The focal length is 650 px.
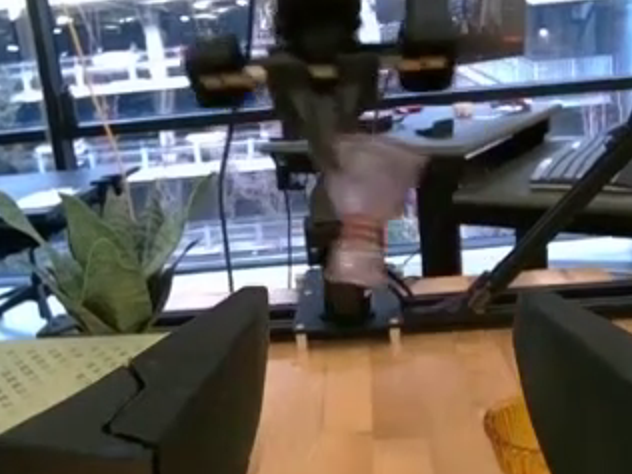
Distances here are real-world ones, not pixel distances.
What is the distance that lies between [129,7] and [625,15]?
2451 millimetres

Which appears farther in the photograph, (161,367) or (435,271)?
(435,271)

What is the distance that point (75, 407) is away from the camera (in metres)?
0.066

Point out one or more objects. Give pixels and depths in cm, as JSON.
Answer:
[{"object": "table", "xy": [385, 417], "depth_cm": 59.2}]

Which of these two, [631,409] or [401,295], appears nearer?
[631,409]

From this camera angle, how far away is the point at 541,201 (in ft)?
3.286

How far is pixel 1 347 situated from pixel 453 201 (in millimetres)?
791

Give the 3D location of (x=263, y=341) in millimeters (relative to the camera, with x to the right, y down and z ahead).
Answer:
(-8, 16, 100)

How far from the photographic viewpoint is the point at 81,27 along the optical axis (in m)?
3.190

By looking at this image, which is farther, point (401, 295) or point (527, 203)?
point (527, 203)

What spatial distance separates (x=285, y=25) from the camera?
42.4 centimetres

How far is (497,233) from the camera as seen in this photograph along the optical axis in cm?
112.5

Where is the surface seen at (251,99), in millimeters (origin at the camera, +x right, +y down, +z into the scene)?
(-47, -101, 469)

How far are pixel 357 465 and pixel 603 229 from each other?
61.9 cm

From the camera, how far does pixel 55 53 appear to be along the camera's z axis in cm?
321.0

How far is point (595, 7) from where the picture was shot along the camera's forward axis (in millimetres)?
3092

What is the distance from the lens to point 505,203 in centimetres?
103.5

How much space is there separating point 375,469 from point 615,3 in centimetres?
322.1
